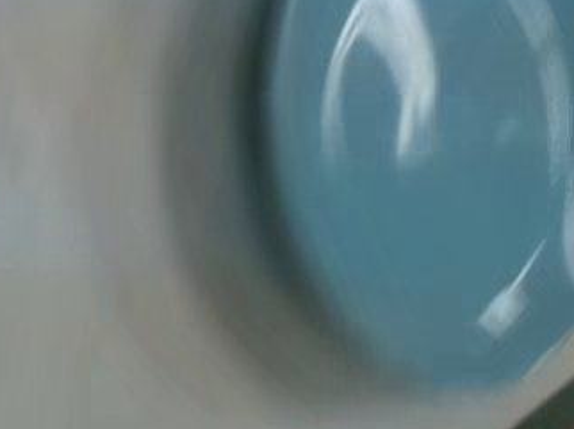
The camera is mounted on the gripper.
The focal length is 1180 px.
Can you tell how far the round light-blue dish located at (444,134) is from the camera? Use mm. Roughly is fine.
346mm
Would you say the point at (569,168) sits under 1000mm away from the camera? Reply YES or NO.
YES
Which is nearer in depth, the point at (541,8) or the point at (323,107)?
the point at (323,107)
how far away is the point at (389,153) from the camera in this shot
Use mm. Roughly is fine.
333mm
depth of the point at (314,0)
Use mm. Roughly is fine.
310mm
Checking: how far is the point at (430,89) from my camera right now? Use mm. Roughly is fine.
341mm
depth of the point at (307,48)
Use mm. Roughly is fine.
311mm
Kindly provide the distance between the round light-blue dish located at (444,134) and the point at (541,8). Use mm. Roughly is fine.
58mm
